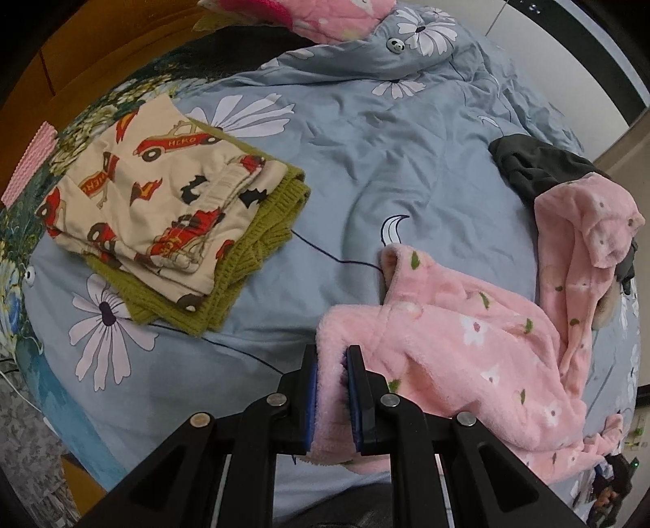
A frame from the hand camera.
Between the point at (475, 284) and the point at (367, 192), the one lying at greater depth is the point at (367, 192).
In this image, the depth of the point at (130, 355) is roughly 17.3 cm.
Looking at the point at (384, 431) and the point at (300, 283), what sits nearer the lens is the point at (384, 431).
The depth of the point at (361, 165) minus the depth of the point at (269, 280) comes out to 4.7 cm.
